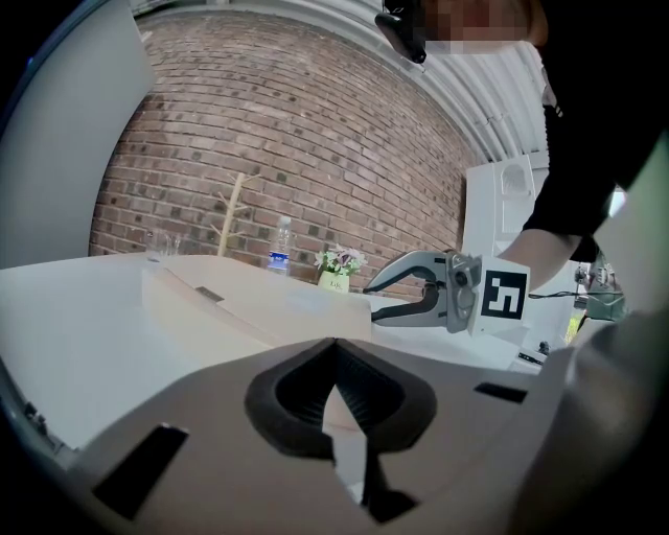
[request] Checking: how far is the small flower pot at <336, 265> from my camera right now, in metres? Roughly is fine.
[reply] Roughly 0.59 m.
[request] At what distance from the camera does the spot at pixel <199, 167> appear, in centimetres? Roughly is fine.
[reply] Around 44 cm.
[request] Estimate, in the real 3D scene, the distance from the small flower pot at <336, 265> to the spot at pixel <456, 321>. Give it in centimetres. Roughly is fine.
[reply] Around 45 cm.
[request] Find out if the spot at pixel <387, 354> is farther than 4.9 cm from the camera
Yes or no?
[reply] Yes
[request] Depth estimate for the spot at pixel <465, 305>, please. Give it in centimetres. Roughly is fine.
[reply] Close to 16 cm.
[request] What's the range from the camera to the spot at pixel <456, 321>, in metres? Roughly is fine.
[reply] It's about 0.17 m away.
